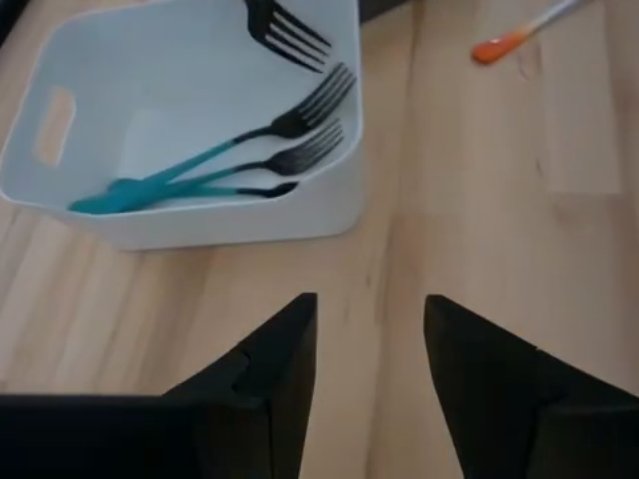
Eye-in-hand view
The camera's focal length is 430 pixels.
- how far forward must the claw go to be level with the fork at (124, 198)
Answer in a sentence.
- The forward distance from the fingertips along the approach axis to the fork at (124, 198) is 7.0 inches.
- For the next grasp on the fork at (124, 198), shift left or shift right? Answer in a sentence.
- Aligning the TCP with the fork at (124, 198) requires a shift to the left.
